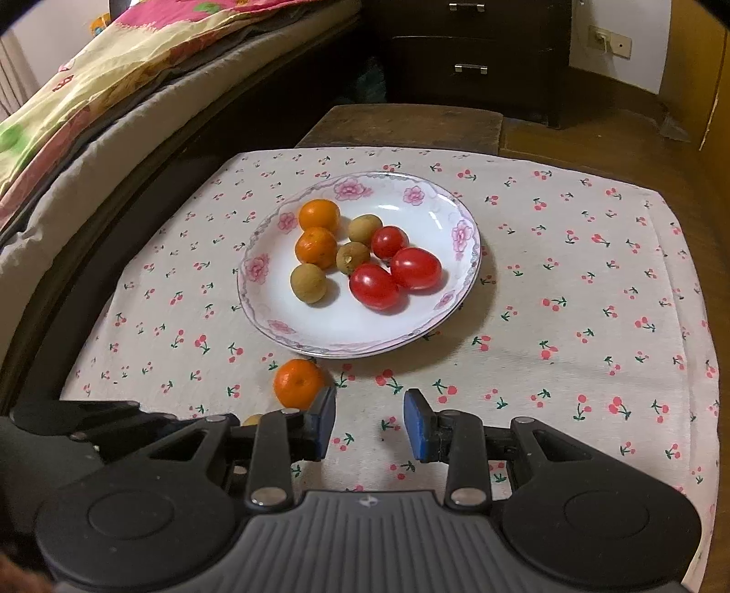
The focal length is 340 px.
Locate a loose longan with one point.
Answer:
(252,420)

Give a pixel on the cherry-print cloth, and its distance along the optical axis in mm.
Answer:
(570,297), 227 mm

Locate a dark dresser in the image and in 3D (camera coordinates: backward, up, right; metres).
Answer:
(475, 55), at (-0.695, 0.721, 0.294)

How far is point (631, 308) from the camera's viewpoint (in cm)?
20.8

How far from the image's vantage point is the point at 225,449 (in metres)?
0.08

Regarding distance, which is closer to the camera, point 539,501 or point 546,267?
point 539,501

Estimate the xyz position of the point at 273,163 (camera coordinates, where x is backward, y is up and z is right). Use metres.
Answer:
(-0.400, 0.202, -0.124)

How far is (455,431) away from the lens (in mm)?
89

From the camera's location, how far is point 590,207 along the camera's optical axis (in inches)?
10.52

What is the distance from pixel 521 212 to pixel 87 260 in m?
0.46

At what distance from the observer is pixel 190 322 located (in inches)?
10.91

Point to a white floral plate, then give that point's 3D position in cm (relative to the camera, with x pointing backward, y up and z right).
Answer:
(274,315), at (-24.3, 0.2, -6.9)

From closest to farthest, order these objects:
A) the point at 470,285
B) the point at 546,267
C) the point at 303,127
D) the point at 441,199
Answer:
the point at 470,285 → the point at 546,267 → the point at 441,199 → the point at 303,127

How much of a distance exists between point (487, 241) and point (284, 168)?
0.27 metres

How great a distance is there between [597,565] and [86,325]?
44.3 cm

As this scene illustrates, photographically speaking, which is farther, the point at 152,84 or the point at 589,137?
the point at 589,137

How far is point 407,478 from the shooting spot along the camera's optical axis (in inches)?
7.38

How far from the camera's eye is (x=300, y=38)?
19.69 inches

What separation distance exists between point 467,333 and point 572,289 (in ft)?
0.31

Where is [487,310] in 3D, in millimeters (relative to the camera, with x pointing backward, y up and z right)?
(-236, 5, 87)

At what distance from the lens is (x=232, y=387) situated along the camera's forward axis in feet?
0.78

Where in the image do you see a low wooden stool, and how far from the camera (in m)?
(406,128), 0.411 m

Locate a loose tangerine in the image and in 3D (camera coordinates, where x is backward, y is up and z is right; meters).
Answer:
(299,383), at (-0.207, -0.041, -0.043)
